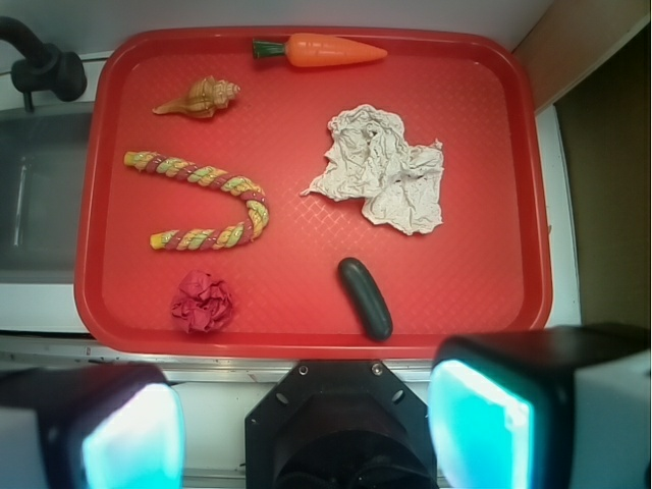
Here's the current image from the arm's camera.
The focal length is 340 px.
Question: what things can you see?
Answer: a red tray, a carrot, a seashell, a twisted colorful rope-like piece, a crumpled whitish sheet, a crumpled red ball and a dark rounded stick-like object.

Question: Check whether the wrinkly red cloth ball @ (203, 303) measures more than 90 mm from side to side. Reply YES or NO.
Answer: NO

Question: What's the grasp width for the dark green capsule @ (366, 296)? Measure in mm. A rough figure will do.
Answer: 24 mm

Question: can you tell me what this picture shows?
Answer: a robot gripper is over a red tray with a few scattered items on it, like a carrot, a seashell and a twisted rope-like piece.

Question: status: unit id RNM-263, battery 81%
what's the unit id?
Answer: the unit id is RNM-263.

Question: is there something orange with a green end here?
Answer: yes, there is

